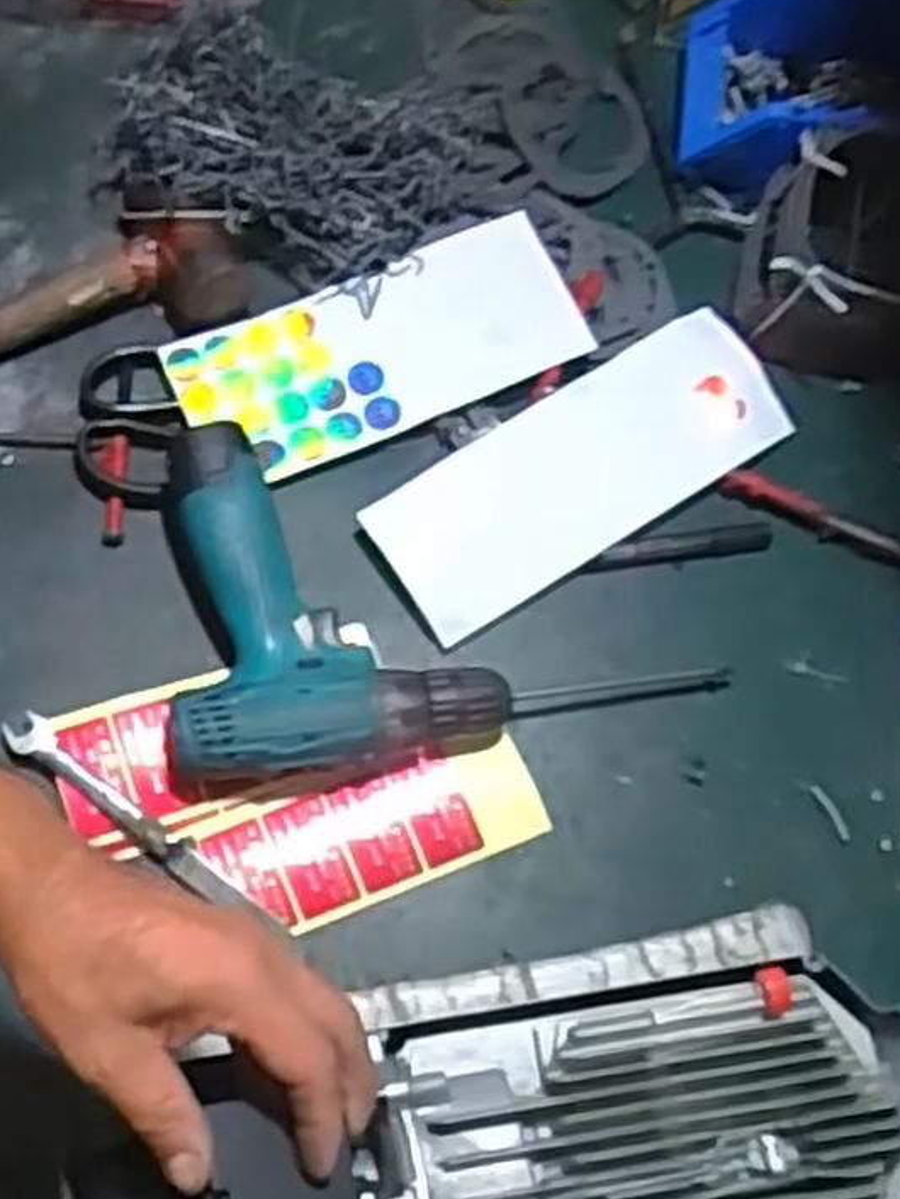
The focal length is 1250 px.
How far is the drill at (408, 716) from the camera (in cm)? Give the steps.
Edge pixels: (198, 688), (707, 688)
Real span: about 28.3 cm
Span in pixels = 707 - 198 = 509 px
Distance = focal length * real span / span in pixels = 1250 * 28.3 / 509 = 69.5 cm
